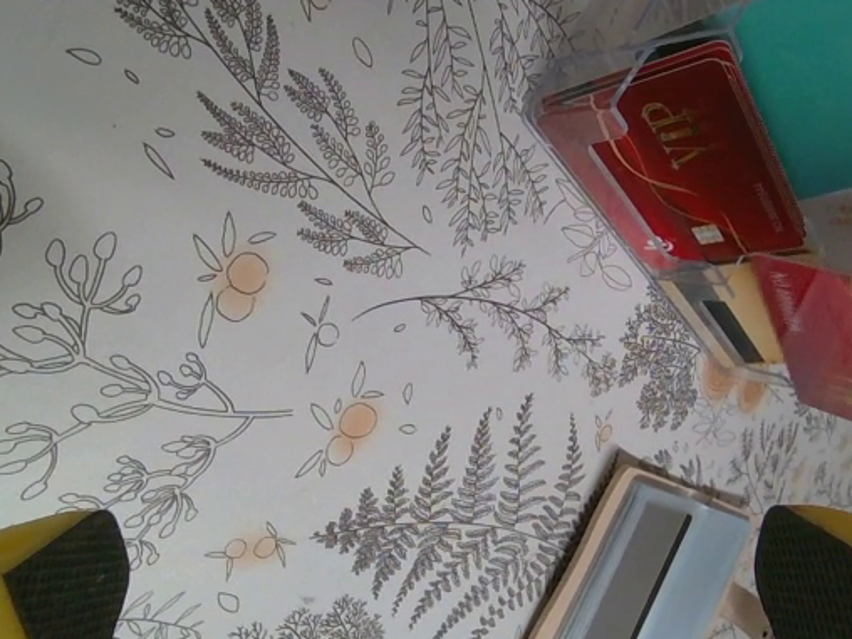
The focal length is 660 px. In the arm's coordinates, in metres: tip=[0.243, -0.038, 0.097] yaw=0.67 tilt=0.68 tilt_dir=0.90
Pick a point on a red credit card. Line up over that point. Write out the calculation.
Red credit card: at (698, 192)
Spot straight below the gripper: (217, 360)
Gap right in the picture ~ 0.146 m
Gap up in the picture ~ 0.028 m
Picture right, in the arm's axes = (cos(yaw), sin(yaw)) = (cos(0.67), sin(0.67)) = (0.784, 0.621)
Picture up, in the arm's axes = (-sin(yaw), cos(yaw)) = (-0.621, 0.784)
Move = gap right * picture right + gap up * picture up = 0.146 * (0.784, 0.621) + 0.028 * (-0.621, 0.784) = (0.097, 0.113) m
Goal = tip + move = (0.243, -0.038) + (0.097, 0.113) = (0.340, 0.075) m
Length of the move = sqrt(0.097**2 + 0.113**2) = 0.149 m
Lined up before the move (within 0.02 m)? 0.149 >= 0.02, so no
